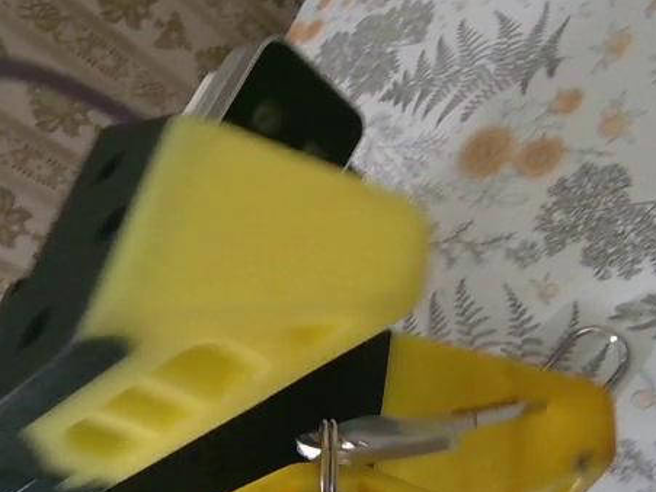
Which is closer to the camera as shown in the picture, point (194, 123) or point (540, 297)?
point (194, 123)

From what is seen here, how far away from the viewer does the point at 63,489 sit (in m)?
0.083

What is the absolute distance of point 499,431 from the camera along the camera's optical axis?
4.88 inches

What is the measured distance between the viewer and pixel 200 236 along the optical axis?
63 millimetres

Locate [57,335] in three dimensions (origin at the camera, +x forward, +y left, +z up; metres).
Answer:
(0.063, 0.031, -0.010)

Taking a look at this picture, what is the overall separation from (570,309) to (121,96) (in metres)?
0.552

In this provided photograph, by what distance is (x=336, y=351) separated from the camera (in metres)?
0.068

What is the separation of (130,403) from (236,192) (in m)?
0.030

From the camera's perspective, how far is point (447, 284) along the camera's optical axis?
0.354m

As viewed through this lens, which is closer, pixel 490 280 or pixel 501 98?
pixel 490 280

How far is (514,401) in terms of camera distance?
0.126 metres

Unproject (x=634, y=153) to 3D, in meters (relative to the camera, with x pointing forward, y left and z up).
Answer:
(0.308, -0.165, 0.049)

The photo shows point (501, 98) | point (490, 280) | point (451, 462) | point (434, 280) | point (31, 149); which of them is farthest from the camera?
point (31, 149)

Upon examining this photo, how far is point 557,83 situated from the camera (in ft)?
1.200

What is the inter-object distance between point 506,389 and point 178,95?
0.646 metres

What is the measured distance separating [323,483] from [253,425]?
5.7 cm

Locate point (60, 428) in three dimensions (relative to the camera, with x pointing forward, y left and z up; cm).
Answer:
(7.1, 3.4, -2.3)

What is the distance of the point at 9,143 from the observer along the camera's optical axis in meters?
0.596

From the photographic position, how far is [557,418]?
0.409 feet

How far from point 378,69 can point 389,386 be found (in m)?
0.417

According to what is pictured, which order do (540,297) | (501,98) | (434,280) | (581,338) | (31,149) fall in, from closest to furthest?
(581,338) < (540,297) < (434,280) < (501,98) < (31,149)

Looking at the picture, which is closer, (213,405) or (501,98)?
(213,405)
